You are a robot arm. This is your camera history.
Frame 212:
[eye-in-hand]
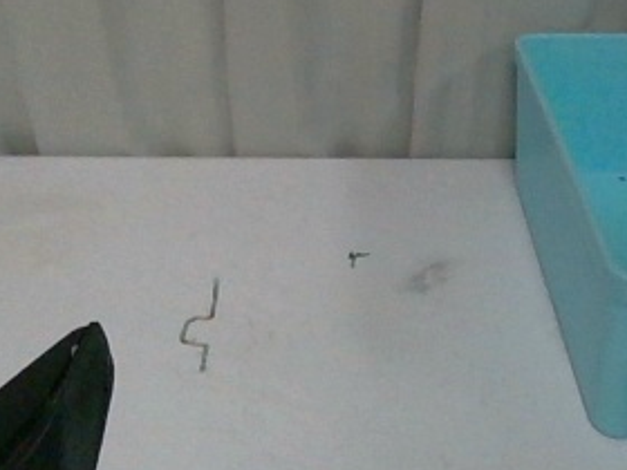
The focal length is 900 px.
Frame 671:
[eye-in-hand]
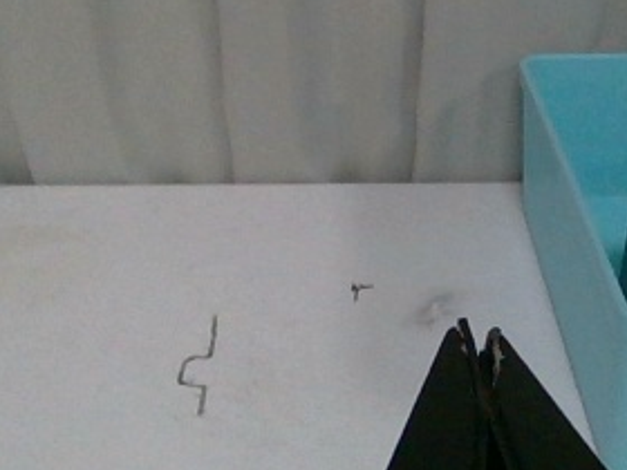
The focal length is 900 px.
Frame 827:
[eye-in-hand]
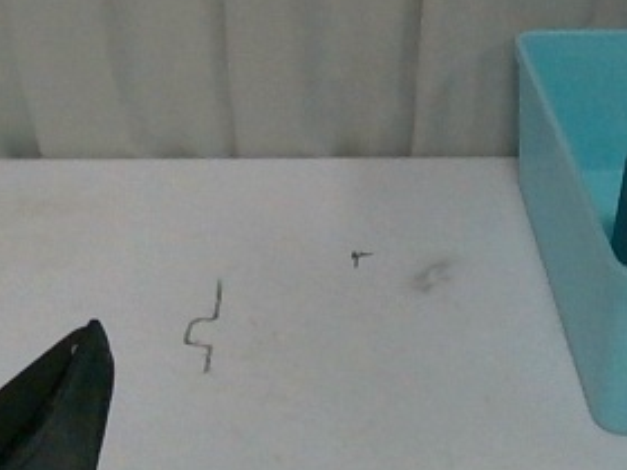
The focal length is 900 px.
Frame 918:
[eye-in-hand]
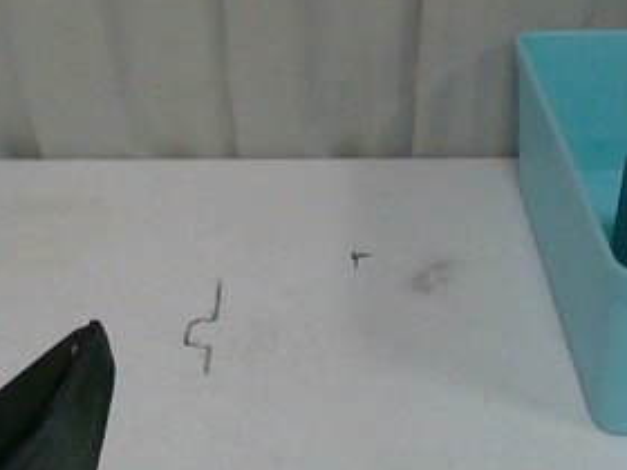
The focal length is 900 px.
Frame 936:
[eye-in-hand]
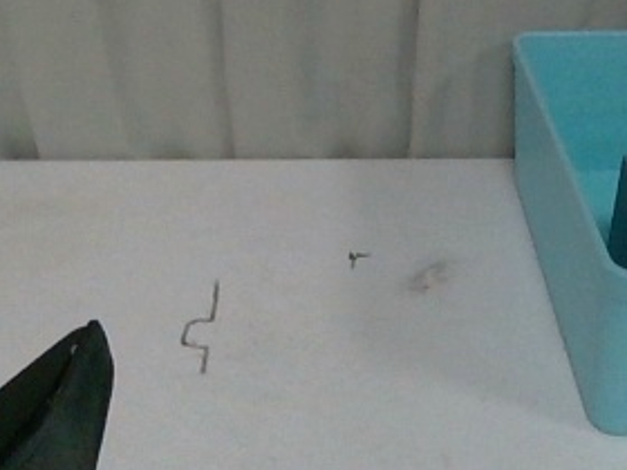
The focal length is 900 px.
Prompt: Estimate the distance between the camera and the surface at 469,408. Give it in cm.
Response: 43.8 cm

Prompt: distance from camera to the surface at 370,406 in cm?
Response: 44.3 cm

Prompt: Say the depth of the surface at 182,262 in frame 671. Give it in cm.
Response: 54.7 cm

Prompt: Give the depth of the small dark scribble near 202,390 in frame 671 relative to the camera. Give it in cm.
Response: 46.3 cm

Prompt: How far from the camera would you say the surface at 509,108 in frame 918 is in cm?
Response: 58.2 cm

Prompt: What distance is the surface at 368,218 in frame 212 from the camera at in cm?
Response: 56.3 cm

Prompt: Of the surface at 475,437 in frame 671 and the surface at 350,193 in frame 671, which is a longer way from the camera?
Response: The surface at 350,193 in frame 671

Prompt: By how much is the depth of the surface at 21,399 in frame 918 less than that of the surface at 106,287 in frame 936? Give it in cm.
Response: 43.6 cm

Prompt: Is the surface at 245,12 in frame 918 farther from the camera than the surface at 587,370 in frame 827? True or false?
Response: True

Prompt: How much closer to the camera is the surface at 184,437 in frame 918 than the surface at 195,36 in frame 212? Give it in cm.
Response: 12.9 cm

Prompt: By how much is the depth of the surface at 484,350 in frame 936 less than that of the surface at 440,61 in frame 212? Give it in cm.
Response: 8.8 cm

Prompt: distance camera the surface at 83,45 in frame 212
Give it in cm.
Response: 56.3 cm

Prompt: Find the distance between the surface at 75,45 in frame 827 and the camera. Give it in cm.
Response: 56.2 cm

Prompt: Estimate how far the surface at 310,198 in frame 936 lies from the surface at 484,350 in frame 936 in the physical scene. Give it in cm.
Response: 17.0 cm

